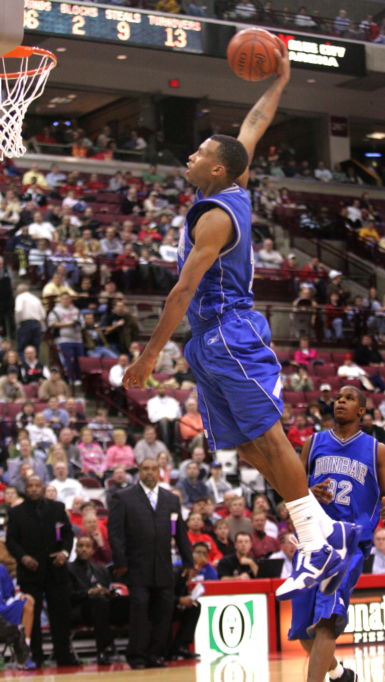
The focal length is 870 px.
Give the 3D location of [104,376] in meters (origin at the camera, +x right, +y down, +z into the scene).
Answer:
(-1.31, 0.53, 12.92)

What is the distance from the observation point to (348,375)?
48.9 feet

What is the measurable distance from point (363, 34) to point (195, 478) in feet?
48.5

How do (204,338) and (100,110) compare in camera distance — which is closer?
(204,338)

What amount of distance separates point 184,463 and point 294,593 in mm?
7180

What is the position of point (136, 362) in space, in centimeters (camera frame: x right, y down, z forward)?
(-23, 9, 360)

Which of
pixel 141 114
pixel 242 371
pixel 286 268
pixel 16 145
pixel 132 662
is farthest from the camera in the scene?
pixel 141 114

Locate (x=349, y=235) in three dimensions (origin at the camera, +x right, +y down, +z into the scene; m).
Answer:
(3.82, -2.57, 21.23)

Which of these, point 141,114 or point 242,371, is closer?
point 242,371

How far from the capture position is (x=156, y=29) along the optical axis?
59.9 ft

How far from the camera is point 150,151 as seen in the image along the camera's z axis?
73.1 ft

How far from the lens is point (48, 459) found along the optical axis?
1022 centimetres

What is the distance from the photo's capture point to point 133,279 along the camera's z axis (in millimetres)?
15445

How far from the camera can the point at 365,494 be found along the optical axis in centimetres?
470

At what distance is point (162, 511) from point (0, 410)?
405 centimetres

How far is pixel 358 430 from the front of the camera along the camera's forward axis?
4914mm

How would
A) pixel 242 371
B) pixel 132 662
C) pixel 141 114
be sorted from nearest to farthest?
1. pixel 242 371
2. pixel 132 662
3. pixel 141 114

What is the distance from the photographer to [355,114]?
25656 mm

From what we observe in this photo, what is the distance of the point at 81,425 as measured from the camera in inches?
464

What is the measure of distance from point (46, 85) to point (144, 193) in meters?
5.27

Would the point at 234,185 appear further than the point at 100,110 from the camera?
No

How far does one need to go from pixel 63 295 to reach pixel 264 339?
940cm

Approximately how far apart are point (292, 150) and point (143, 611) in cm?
1864
